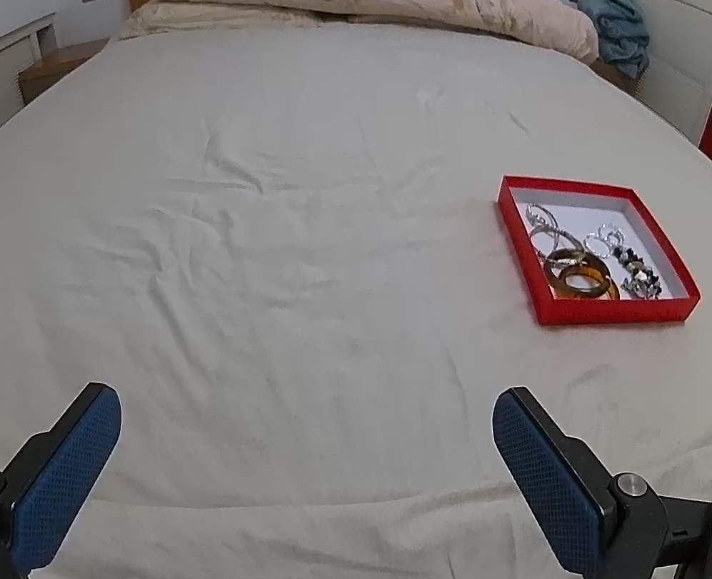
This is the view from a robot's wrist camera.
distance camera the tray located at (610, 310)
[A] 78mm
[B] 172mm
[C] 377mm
[C]

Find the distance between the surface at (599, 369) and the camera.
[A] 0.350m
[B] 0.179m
[A]

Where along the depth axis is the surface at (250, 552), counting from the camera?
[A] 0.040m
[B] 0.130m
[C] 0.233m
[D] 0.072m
[C]

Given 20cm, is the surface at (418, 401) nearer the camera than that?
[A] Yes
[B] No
[B]

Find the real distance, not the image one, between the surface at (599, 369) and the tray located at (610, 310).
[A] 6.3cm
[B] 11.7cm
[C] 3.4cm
[A]

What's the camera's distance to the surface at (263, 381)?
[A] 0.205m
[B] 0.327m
[B]

